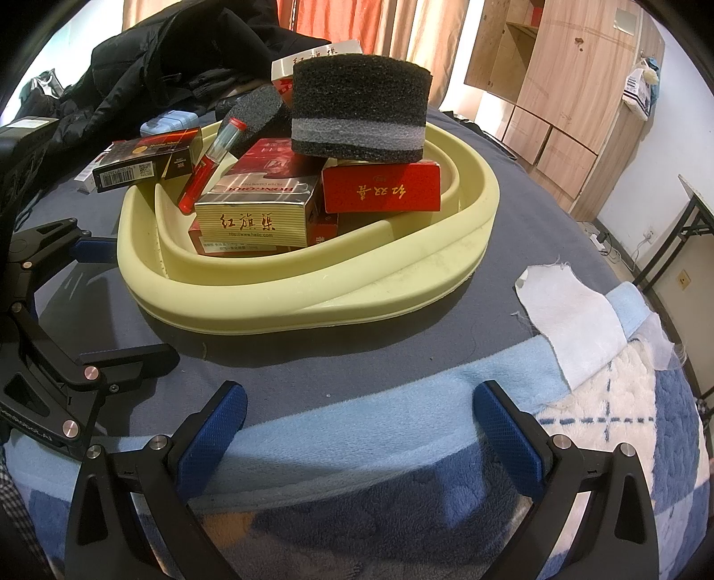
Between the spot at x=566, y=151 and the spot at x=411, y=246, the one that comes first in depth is the spot at x=411, y=246.
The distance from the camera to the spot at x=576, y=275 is seventeen centimetres.
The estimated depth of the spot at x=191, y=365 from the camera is thirteen centimetres.
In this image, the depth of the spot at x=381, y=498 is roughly ten centimetres.
